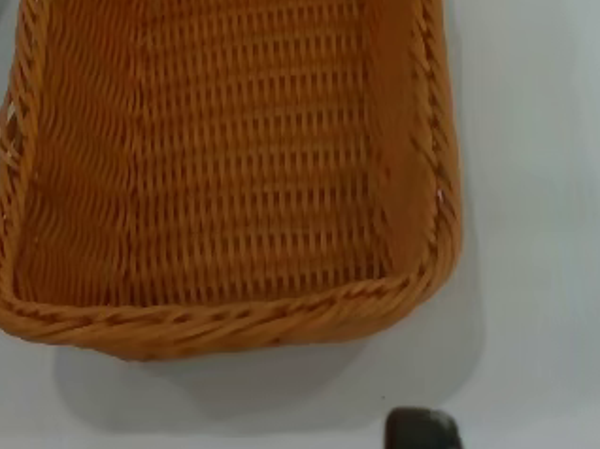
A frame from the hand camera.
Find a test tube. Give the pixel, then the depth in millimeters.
This image doesn't seem to have a test tube in it.

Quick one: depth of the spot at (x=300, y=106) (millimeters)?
555 mm

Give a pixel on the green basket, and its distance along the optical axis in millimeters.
I can't spot any green basket.

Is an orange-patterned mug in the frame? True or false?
false

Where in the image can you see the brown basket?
(x=223, y=91)

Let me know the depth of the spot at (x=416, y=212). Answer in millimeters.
452 mm

